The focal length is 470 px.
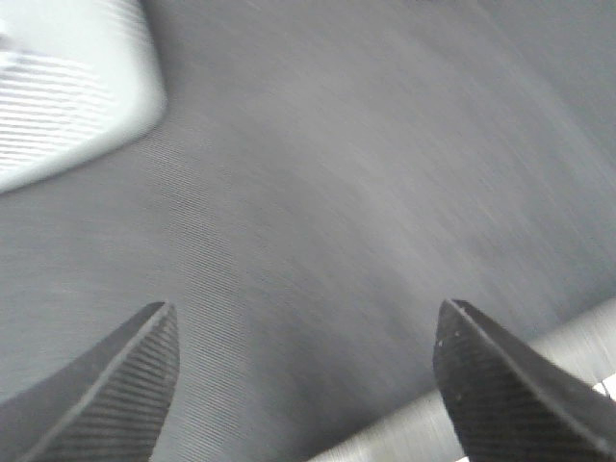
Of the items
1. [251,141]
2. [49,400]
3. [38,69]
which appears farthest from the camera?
[251,141]

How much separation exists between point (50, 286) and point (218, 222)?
13.5 centimetres

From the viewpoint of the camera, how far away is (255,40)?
0.453 m

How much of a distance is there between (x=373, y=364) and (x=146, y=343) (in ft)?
0.833

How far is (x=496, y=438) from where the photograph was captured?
9.0 cm

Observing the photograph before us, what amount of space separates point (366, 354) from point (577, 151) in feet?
0.771

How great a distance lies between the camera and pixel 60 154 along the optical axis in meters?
0.379

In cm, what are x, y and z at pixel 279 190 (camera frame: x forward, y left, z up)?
(38.8, 2.2, 1.6)

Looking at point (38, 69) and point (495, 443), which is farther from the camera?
point (38, 69)

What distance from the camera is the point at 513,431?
3.26 inches

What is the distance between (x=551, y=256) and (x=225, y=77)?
310mm

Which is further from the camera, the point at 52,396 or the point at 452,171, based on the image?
the point at 452,171

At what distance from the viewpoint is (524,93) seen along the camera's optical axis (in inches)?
16.08

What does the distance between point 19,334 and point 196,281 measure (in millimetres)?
133

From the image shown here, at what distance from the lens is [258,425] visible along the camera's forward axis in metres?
0.314

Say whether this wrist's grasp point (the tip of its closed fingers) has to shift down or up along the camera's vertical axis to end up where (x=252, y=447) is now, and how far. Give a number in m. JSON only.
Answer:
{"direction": "down", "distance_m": 0.121}

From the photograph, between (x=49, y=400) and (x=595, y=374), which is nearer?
(x=49, y=400)

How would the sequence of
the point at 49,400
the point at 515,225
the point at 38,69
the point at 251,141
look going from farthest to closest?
the point at 251,141, the point at 515,225, the point at 38,69, the point at 49,400

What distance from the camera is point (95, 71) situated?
334 mm

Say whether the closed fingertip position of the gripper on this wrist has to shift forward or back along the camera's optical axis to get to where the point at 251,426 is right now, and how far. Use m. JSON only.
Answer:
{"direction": "forward", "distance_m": 0.194}

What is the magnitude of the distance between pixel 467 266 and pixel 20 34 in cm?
32.9

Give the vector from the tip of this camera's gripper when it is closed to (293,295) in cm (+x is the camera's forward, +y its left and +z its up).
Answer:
(23.0, 1.0, -3.1)

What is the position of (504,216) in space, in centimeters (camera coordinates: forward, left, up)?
(36.5, -15.2, -0.5)

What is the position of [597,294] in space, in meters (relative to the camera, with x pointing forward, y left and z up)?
(0.336, -0.204, -0.059)

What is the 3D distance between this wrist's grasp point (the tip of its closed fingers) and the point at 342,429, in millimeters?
221

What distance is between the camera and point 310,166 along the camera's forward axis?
395 millimetres

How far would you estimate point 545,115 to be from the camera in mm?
399
